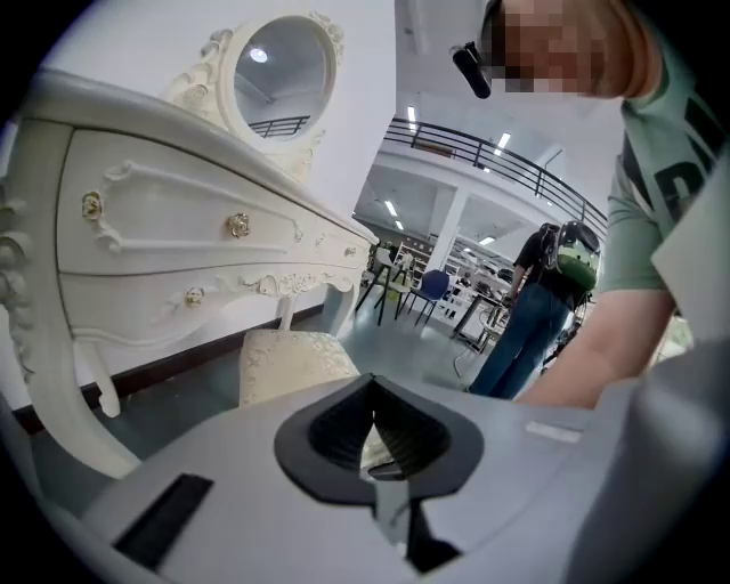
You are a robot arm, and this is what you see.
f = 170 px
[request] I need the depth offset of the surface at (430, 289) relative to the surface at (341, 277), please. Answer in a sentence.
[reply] Relative to the surface at (341, 277), the surface at (430, 289) is further back by 1.81 metres.
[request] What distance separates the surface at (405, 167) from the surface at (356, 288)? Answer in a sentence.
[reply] From the surface at (405, 167) to the surface at (356, 288) it is 3.06 metres.
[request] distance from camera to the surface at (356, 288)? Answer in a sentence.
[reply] The surface at (356, 288) lies at roughly 0.85 metres from the camera.
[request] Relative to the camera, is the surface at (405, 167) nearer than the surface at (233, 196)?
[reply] Nope
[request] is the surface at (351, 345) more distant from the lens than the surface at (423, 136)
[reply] Nope
